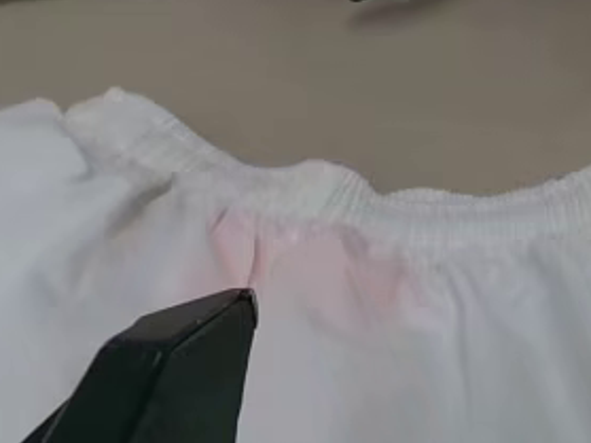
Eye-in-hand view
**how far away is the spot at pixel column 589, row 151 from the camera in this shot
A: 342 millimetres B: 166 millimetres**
A

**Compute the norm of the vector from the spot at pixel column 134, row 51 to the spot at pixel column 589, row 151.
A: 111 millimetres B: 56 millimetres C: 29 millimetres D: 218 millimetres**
D

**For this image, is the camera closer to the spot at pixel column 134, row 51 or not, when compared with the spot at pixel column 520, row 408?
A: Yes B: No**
B

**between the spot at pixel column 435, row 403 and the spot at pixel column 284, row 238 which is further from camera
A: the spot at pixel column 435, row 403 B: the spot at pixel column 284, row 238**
B

